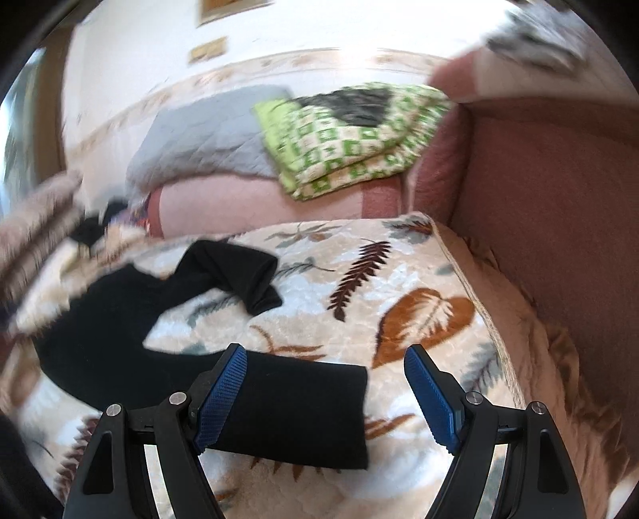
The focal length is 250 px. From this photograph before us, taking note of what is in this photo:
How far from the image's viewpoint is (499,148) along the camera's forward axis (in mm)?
360

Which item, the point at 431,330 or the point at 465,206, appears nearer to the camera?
the point at 431,330

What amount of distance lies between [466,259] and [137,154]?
1.01m

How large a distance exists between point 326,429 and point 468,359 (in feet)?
0.56

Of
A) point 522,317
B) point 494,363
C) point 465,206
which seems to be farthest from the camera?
point 465,206

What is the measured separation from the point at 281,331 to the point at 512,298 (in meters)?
0.35

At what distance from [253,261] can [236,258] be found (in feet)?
0.11

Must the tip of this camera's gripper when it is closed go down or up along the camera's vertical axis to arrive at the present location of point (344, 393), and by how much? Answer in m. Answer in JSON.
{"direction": "down", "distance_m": 0.064}

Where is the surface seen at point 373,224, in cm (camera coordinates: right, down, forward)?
(12.2, -13.5, 55.9)

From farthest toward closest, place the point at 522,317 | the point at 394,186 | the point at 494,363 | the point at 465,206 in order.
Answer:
the point at 394,186, the point at 465,206, the point at 522,317, the point at 494,363

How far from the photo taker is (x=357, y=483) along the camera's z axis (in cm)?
14.1

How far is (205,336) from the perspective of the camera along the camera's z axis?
0.965ft

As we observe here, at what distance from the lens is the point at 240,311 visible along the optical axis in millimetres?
336

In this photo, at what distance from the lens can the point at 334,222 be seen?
0.60 meters

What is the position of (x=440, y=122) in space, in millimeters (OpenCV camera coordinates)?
(299, -402, 472)

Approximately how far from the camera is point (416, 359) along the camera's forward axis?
0.329ft

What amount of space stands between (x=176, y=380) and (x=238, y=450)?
0.12m

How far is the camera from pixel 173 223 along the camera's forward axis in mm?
658

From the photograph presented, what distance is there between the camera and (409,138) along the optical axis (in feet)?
1.67

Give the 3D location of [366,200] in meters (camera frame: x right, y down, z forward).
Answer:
(0.116, -0.211, 0.601)

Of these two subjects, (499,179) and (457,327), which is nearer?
(457,327)

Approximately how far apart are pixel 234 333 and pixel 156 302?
16.7 cm

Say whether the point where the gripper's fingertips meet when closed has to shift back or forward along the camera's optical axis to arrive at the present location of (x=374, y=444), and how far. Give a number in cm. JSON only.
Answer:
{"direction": "forward", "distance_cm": 4.2}

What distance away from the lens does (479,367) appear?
0.21 m

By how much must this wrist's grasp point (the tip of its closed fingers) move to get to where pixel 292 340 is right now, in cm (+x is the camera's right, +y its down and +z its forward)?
(-3.2, 2.7, 13.4)

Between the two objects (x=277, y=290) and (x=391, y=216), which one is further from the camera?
(x=391, y=216)

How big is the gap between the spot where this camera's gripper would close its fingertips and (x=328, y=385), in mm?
105
